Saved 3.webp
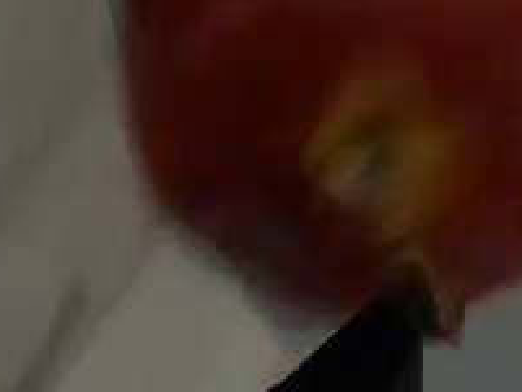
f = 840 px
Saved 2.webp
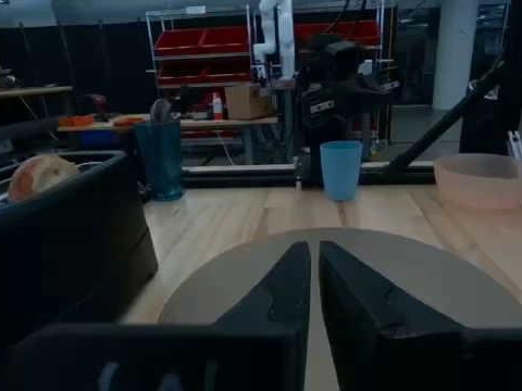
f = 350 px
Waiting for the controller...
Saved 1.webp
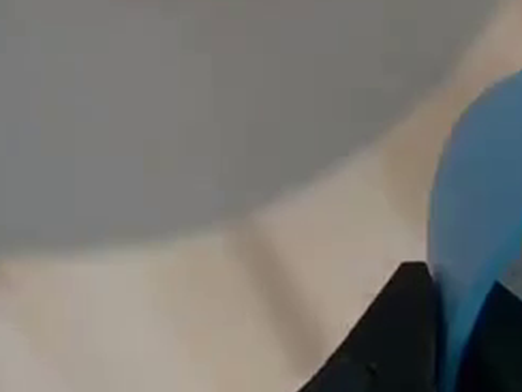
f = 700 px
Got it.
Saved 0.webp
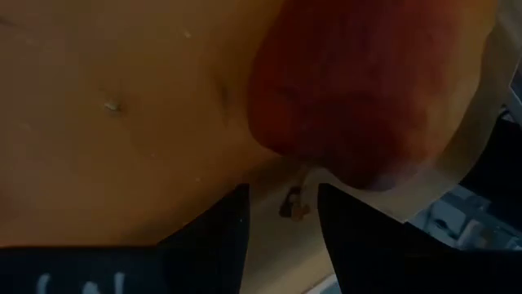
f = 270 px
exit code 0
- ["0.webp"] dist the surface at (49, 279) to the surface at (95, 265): 0.7 centimeters
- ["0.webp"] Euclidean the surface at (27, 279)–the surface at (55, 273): 0.4 centimeters
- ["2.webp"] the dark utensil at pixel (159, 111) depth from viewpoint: 74.5 centimeters
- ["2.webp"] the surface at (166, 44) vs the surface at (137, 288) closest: the surface at (137, 288)
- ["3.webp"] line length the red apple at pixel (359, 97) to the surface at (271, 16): 1.5 centimeters
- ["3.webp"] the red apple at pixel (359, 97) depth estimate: 10.9 centimeters
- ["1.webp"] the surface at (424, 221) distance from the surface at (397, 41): 6.3 centimeters
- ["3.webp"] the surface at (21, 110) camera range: 19.1 centimeters
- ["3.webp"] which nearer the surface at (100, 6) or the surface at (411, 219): the surface at (411, 219)
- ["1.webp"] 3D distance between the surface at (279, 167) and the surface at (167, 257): 5.1 centimeters
